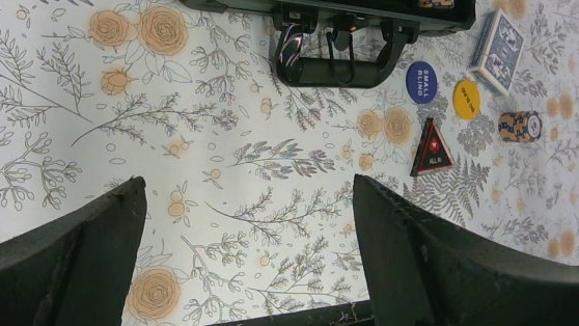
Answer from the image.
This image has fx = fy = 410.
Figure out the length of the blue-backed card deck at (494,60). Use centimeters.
Around 9.0 centimeters, longest side.

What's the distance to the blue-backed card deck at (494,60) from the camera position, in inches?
I'd estimate 19.3 inches.

